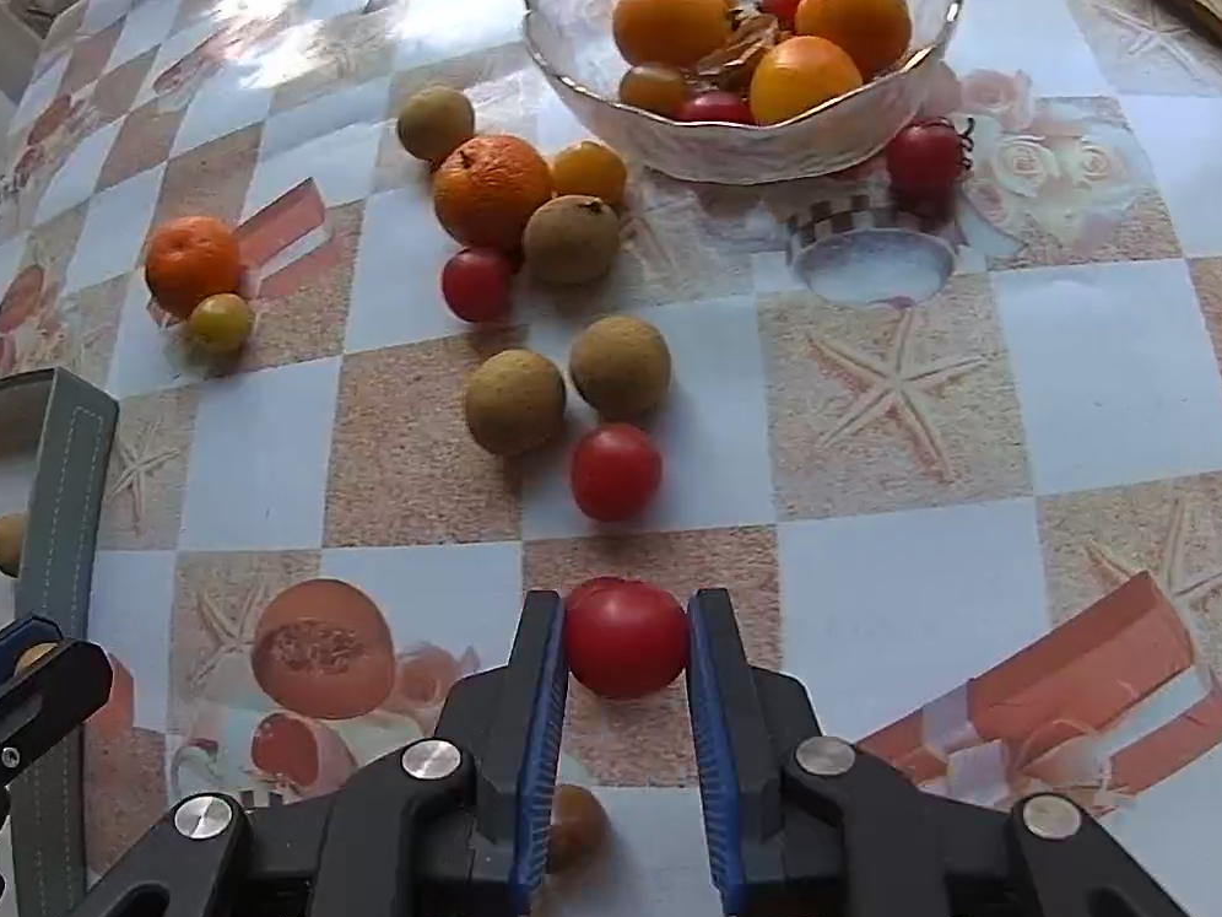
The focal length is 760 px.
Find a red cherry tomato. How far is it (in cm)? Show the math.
Position in the image: (623, 626)
Edges: (625, 580), (625, 699)
Apparent size = 699 − 580 = 119 px
True size ≈ 1.9 cm
Distance from the camera = focal length × true size / apparent size = 760 × 1.9 / 119 = 12.1 cm
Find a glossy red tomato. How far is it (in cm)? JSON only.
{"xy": [923, 161], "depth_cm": 18.6}
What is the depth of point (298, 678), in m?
0.200
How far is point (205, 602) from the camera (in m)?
0.217
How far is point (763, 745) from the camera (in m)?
0.082
